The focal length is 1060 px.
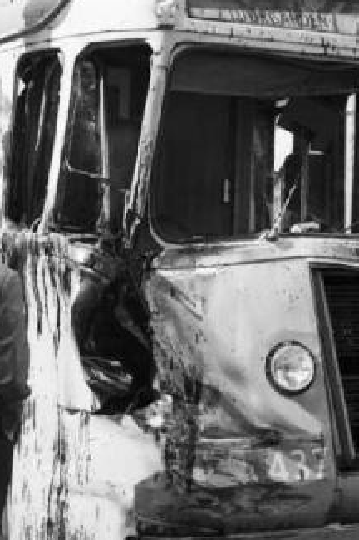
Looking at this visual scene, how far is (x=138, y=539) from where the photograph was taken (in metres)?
4.37

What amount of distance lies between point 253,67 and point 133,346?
147cm

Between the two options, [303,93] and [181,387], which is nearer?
[181,387]

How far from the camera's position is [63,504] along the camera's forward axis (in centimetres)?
473

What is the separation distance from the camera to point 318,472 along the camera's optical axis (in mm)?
4556

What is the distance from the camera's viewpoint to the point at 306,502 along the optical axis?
14.9 ft

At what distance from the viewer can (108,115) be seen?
483 cm

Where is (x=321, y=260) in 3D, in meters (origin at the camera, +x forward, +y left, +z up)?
(4.75, -0.63, 0.05)

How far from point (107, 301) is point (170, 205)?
2.30 feet

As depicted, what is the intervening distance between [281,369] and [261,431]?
0.88ft

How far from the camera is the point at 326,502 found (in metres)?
4.60

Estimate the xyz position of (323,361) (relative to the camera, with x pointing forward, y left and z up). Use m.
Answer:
(4.60, -0.61, -0.39)

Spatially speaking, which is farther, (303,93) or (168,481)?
(303,93)

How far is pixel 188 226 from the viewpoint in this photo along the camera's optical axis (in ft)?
16.5

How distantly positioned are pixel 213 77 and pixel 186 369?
141 cm

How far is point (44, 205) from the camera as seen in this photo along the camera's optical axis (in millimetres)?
4957

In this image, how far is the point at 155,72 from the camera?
459cm

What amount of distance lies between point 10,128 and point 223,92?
1.09m

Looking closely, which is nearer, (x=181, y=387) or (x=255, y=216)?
(x=181, y=387)

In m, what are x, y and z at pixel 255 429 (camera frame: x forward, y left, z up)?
(4.48, -0.31, -0.66)

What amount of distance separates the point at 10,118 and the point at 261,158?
1.32m
